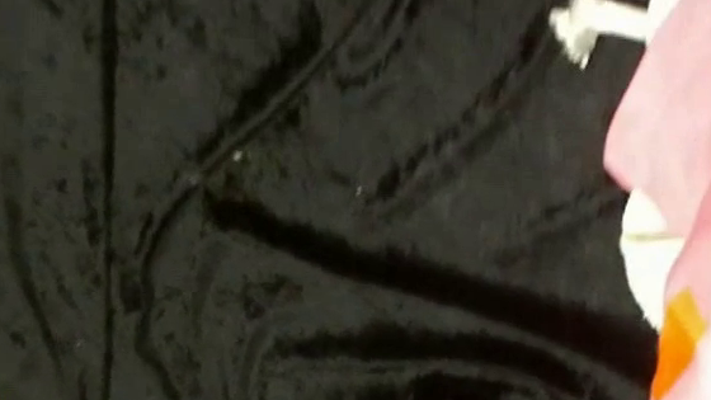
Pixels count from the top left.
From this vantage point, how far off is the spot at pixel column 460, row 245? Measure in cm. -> 49.9 cm
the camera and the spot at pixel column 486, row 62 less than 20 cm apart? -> no
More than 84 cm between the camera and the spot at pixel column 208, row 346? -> no
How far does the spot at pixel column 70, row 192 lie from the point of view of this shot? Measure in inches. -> 24.3 in
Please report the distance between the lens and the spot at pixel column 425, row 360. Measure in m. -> 0.523 m
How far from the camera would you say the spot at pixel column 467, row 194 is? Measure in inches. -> 19.3 in
